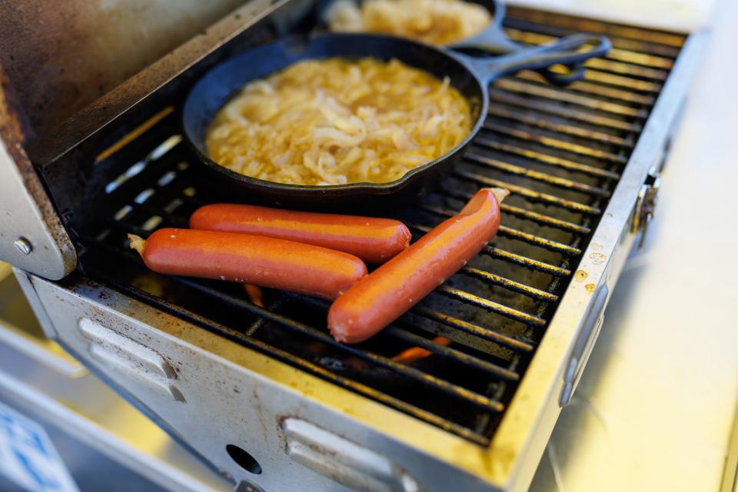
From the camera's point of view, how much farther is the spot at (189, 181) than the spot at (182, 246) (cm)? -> roughly 12.9 centimeters
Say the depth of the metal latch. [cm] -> roughly 69.0 centimeters
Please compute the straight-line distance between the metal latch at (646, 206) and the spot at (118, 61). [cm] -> roughly 44.3 centimeters
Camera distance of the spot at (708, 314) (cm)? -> roughly 74.5 centimeters
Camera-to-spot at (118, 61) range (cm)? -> roughly 74.6 centimeters
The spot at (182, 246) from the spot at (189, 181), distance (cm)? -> roughly 14.2 centimeters
